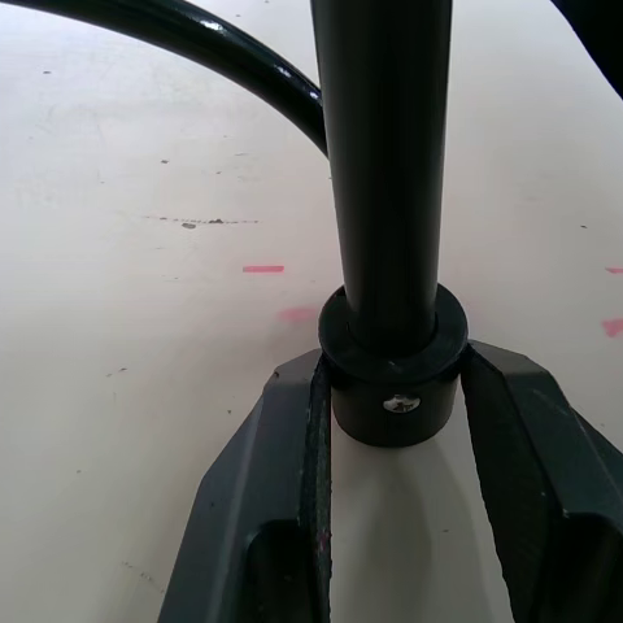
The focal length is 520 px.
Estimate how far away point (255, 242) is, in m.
0.15
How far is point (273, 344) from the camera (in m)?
0.12
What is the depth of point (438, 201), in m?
0.07
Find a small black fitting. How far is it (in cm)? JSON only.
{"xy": [391, 401], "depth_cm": 9.0}
